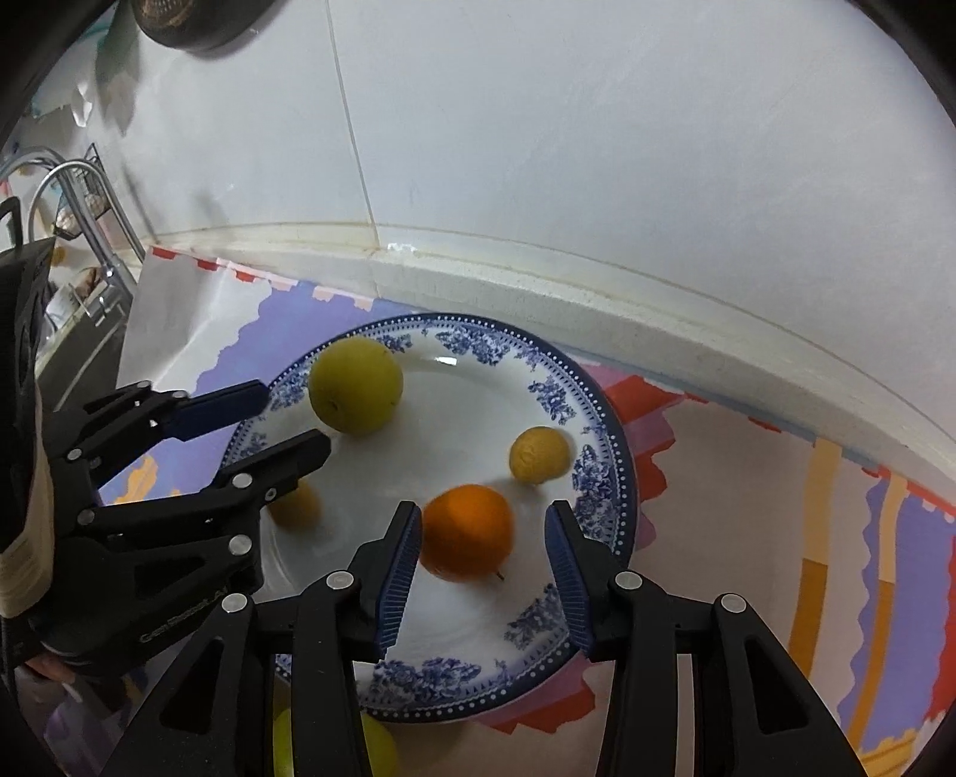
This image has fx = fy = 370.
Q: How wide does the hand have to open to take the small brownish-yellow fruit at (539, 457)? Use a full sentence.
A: Side to side, the width of the small brownish-yellow fruit at (539, 457) is about 0.028 metres.
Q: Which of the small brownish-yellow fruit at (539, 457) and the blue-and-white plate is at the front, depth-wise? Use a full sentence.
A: Comparing the small brownish-yellow fruit at (539, 457) and the blue-and-white plate, the smaller distance from the camera belongs to the blue-and-white plate.
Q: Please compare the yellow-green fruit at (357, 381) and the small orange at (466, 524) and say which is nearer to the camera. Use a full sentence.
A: In the comparison between the yellow-green fruit at (357, 381) and the small orange at (466, 524), the closer to the camera is the small orange.
